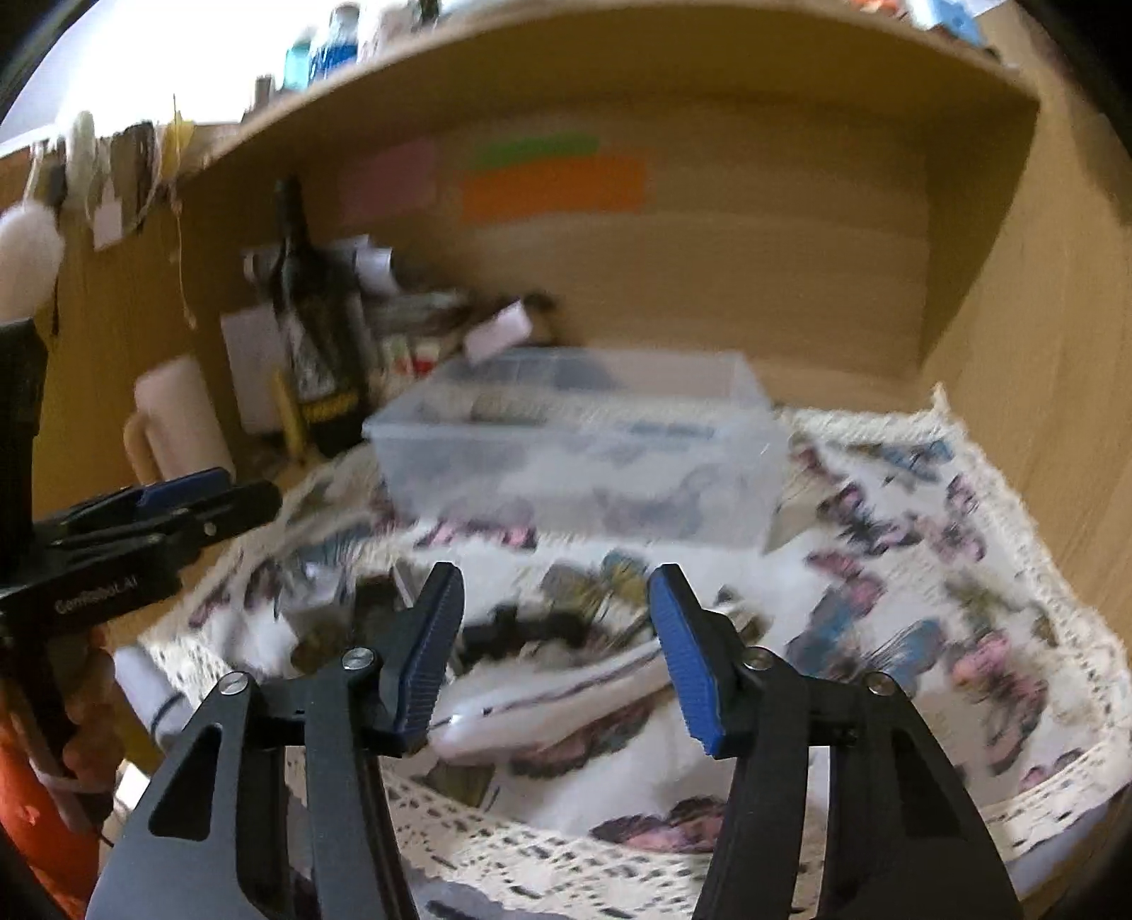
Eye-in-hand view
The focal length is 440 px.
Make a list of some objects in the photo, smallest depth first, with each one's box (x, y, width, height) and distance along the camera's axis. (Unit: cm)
black plastic part: [458, 604, 133, 64], 20.0 cm
clear plastic container: [364, 349, 424, 200], 22.5 cm
dark glass bottle: [271, 177, 98, 280], 32.5 cm
orange sticky note: [462, 154, 185, 70], 37.2 cm
green sticky note: [471, 132, 128, 39], 38.0 cm
pink sticky note: [463, 300, 70, 67], 40.8 cm
pink sticky note: [338, 139, 100, 87], 41.6 cm

